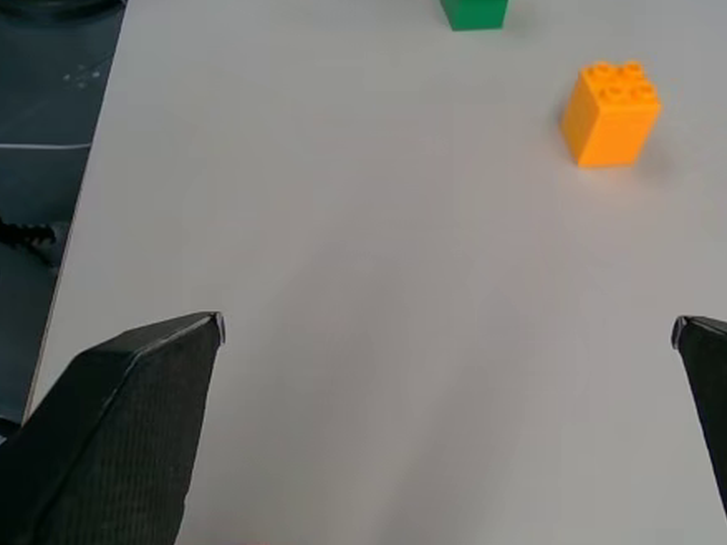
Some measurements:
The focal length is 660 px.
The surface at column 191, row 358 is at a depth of 9.0 centimetres.
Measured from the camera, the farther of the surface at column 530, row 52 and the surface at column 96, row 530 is the surface at column 530, row 52.
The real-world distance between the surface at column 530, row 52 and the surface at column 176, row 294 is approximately 23.8 centimetres.
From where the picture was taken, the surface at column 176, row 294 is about 26.6 centimetres away.
